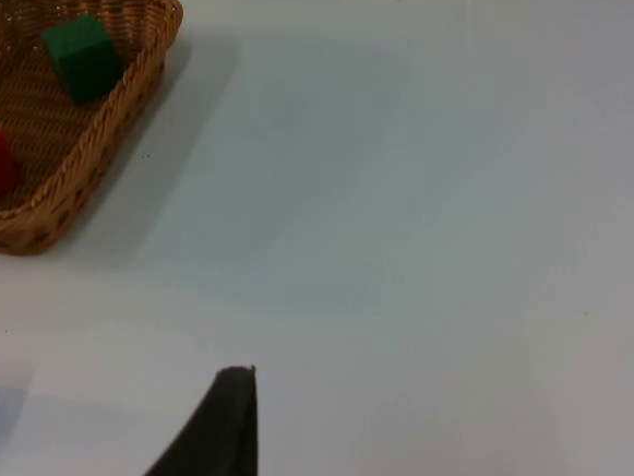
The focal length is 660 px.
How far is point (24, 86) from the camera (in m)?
0.612
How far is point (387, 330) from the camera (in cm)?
44.3
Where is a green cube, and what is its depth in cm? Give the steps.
Pixel: (80, 45)
Endpoints: (55, 70), (112, 46)
Size in pixels = √((112 - 55)² + (70 - 46)²) = 62 px
Actual size ≈ 5.2 cm
Depth = focal length × actual size / size in pixels = 660 × 5.2 / 62 = 55.4 cm
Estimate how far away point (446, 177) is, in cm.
52.8
